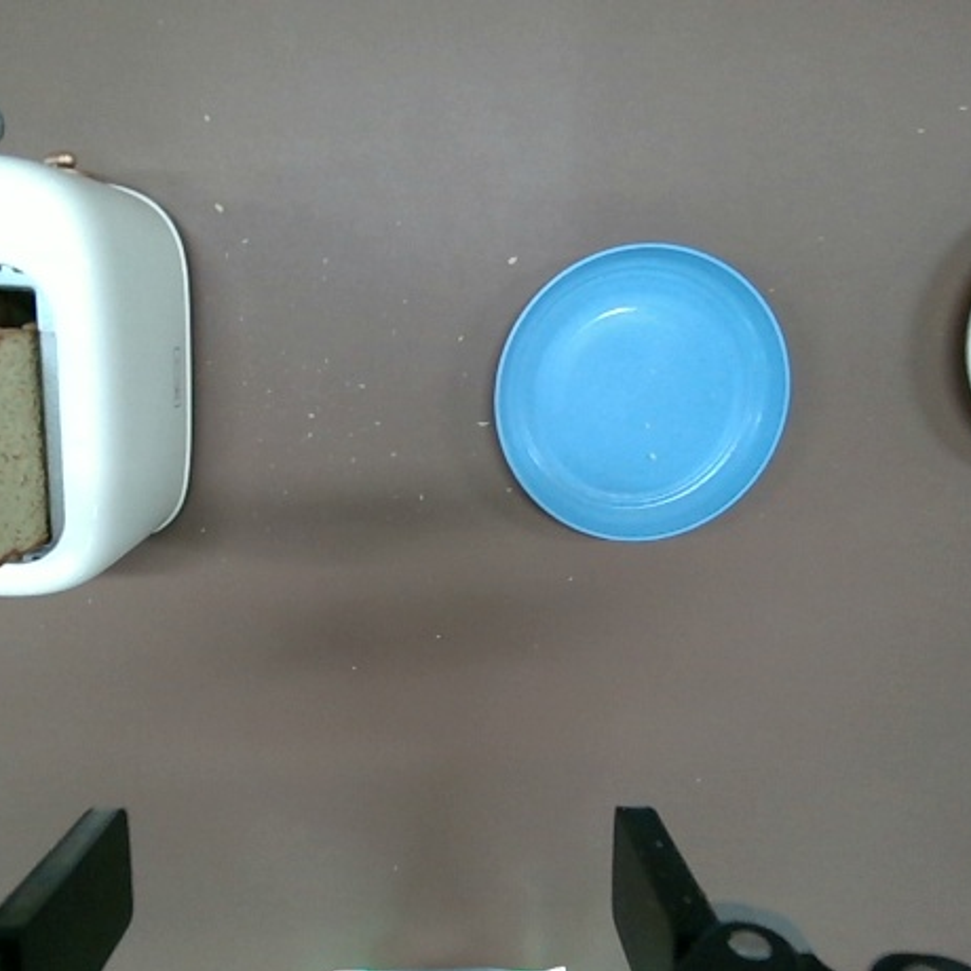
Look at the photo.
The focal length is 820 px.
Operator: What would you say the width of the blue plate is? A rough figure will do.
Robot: Roughly 0.20 m
